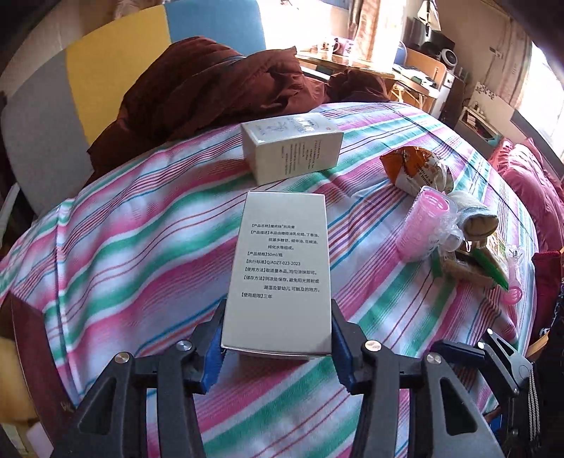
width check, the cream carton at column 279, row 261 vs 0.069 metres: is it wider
no
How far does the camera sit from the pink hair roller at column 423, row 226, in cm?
14.3 centimetres
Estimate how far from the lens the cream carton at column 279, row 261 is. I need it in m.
0.108 metres
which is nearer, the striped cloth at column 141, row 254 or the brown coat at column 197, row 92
the striped cloth
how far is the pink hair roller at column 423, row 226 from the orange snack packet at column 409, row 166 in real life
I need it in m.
0.096 metres
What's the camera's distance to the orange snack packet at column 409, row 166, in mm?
197 millimetres
